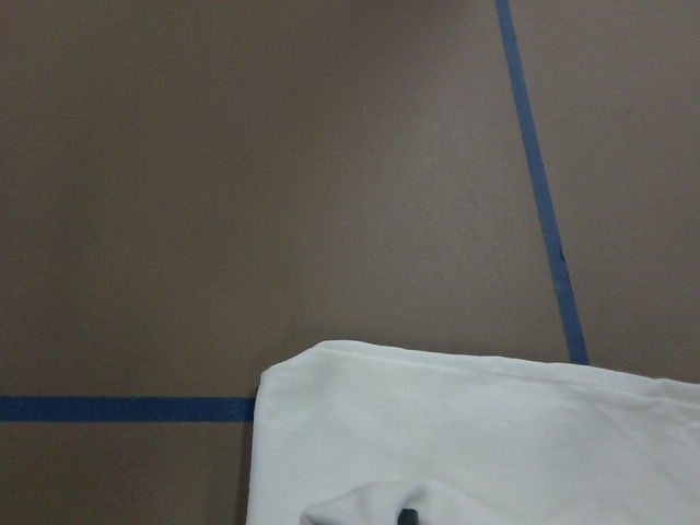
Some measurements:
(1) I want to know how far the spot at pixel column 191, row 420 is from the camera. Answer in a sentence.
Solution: The range from the camera to the spot at pixel column 191, row 420 is 21 centimeters.
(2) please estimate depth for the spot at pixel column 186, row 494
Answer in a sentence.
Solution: The spot at pixel column 186, row 494 is at a depth of 20 centimeters.
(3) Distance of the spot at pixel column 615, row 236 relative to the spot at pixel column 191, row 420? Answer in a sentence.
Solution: From the spot at pixel column 191, row 420 to the spot at pixel column 615, row 236 it is 24 centimeters.
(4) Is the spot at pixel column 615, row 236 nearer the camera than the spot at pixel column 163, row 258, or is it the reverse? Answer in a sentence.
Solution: Weighing the spot at pixel column 615, row 236 against the spot at pixel column 163, row 258 for camera distance, the nearer is the spot at pixel column 163, row 258.
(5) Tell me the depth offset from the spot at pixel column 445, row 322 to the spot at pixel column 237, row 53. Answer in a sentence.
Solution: Relative to the camera, the spot at pixel column 237, row 53 is deeper than the spot at pixel column 445, row 322 by 5 centimeters.
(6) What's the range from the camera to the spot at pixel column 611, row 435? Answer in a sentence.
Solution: The distance between the lens and the spot at pixel column 611, row 435 is 23 centimeters.
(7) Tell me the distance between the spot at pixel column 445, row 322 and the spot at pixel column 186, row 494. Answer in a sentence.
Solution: Between the spot at pixel column 445, row 322 and the spot at pixel column 186, row 494, the distance is 14 centimeters.
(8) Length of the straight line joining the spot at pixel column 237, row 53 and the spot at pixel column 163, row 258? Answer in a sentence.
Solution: The spot at pixel column 163, row 258 lies at a distance from the spot at pixel column 237, row 53 of about 14 centimeters.
